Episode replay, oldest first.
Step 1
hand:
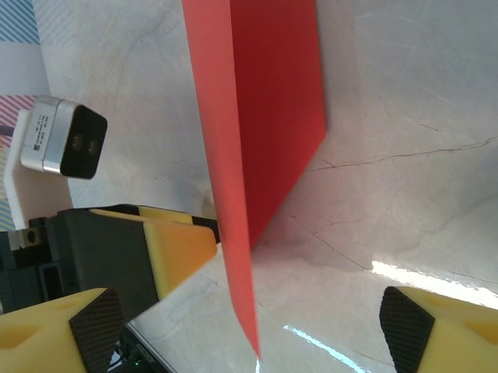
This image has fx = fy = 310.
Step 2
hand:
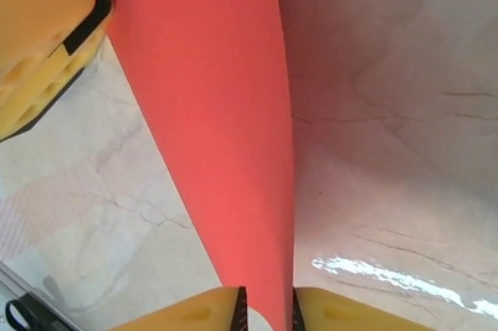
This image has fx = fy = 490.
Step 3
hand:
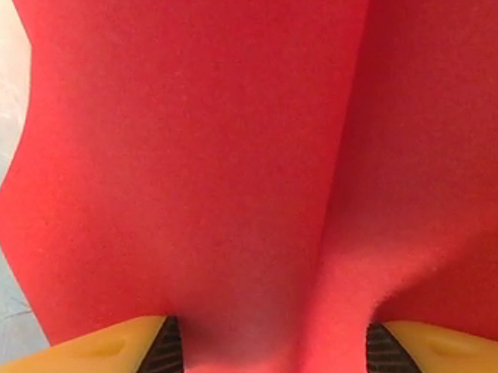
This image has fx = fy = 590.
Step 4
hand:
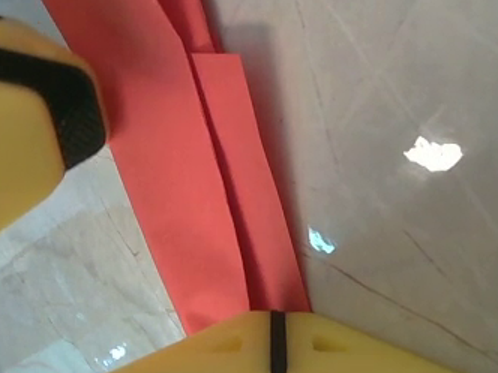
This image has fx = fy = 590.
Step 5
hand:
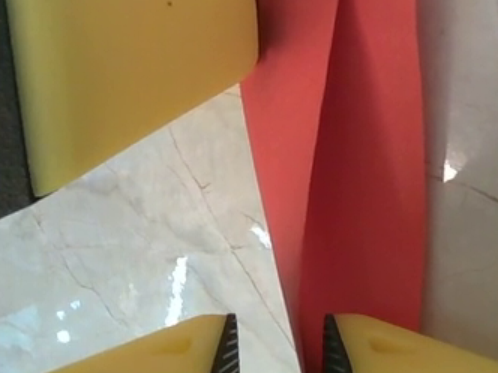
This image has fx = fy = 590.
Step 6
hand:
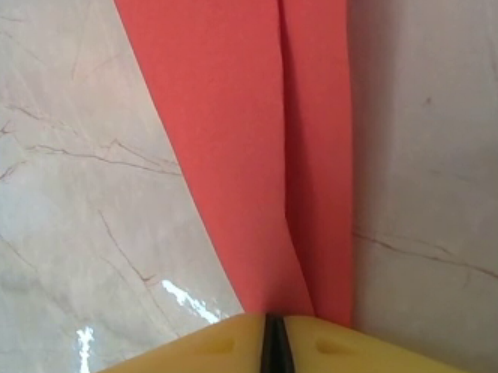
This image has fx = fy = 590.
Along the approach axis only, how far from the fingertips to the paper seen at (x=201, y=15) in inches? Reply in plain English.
The axial distance from the jaws to the paper seen at (x=201, y=15) is 0.6 inches.
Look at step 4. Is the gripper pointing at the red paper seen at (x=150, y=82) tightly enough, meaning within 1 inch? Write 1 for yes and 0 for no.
0
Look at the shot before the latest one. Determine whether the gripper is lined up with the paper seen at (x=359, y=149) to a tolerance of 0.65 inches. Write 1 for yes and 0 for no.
0
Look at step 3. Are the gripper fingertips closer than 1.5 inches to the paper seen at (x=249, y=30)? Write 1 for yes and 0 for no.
0
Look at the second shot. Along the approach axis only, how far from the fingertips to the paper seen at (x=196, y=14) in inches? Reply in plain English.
Measured along the approach axis, the fingertips are short of the paper seen at (x=196, y=14) by 2.1 inches.
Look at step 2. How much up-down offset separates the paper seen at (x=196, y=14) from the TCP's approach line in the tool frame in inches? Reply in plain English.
Seen from the wrist camera, the paper seen at (x=196, y=14) sits off the gripper axis vertically, at 1.7 inches up.
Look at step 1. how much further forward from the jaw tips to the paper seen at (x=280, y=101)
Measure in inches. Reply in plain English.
The approach-axis offset between the TCP and the paper seen at (x=280, y=101) is 3.2 inches.
